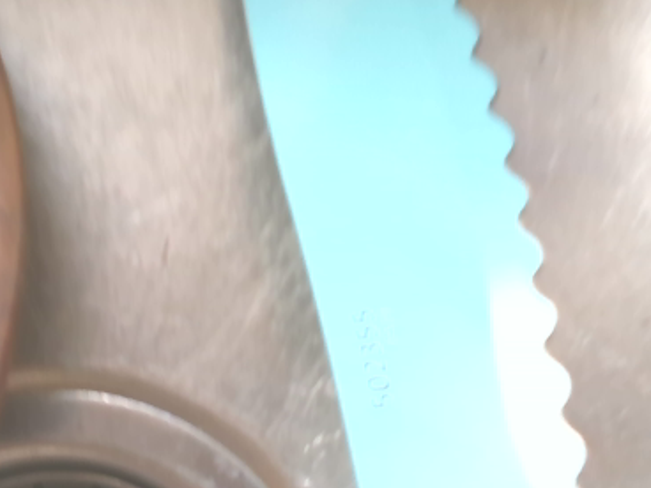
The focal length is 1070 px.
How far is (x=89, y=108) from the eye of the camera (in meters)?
0.217

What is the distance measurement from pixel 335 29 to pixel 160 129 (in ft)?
0.136

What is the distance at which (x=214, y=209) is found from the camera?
217 millimetres

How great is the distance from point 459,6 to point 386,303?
64 mm

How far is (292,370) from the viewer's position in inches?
8.44

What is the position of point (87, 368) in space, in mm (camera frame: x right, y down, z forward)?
(-47, 25, 210)

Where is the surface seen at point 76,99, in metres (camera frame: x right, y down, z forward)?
(-0.051, -0.030, 0.217)

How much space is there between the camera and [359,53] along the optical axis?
22.2 cm

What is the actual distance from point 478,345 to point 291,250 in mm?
42

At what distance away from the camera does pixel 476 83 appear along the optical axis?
22.4cm

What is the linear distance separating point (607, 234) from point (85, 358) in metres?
0.109

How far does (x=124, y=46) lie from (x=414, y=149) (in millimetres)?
63

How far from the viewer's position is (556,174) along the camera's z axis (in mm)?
227

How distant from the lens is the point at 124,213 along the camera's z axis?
0.215 meters

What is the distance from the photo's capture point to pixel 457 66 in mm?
224

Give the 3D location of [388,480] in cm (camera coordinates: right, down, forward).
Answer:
(1.2, 4.6, 21.2)

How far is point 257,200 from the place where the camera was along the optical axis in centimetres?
21.8

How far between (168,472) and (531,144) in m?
0.100
